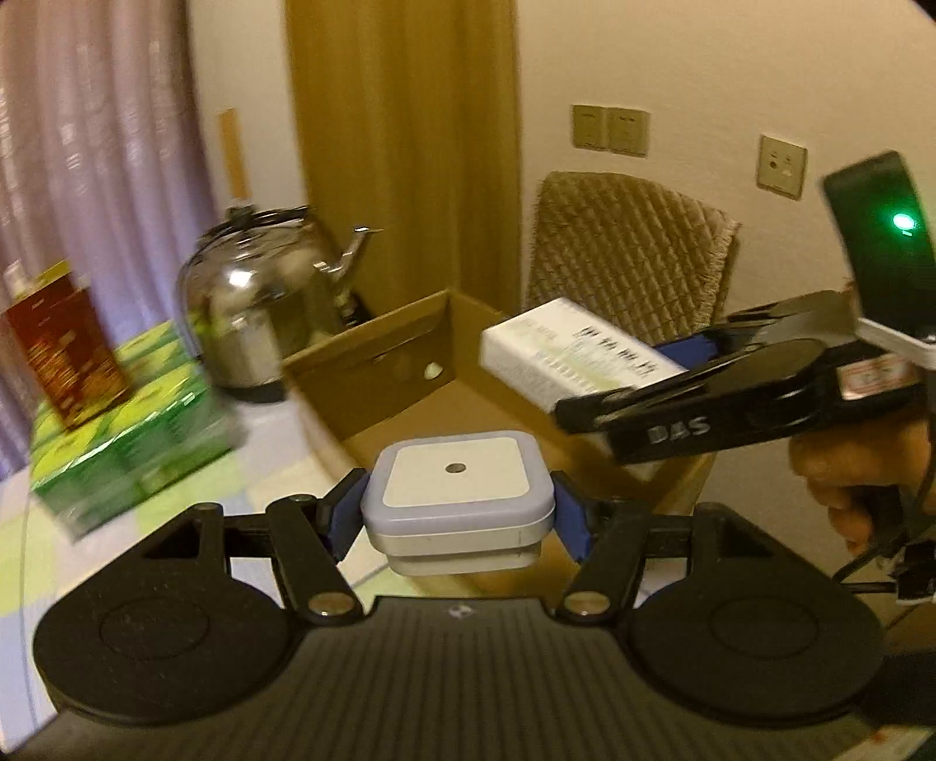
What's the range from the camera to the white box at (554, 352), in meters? The white box at (554, 352) sits about 0.234 meters away.
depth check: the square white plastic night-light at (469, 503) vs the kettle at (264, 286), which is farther the kettle
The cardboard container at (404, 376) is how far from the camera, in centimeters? Approximately 50.3 centimeters.
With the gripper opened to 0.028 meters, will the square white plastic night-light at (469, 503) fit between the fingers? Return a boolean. false
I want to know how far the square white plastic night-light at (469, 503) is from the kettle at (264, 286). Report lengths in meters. Around 0.478 meters, point to point.
